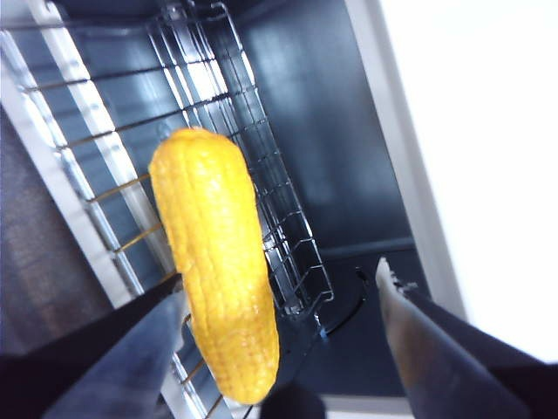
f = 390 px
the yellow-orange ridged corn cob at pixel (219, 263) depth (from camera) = 17 centimeters
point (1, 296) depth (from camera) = 19 centimeters
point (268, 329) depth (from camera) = 18 centimeters
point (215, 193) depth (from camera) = 17 centimeters
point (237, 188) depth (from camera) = 17 centimeters
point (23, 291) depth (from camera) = 20 centimeters
